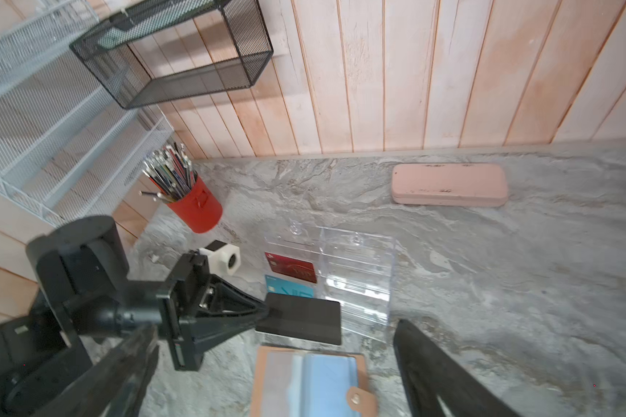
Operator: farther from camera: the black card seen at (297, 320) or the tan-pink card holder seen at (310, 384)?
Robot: The tan-pink card holder.
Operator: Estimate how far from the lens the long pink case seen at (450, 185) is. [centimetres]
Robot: 41.8 cm.
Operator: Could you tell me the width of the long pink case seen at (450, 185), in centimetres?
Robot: 7.3 cm.
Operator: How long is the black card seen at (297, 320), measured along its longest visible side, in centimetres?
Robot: 7.5 cm.
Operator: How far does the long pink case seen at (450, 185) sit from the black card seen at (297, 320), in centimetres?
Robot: 35.2 cm.
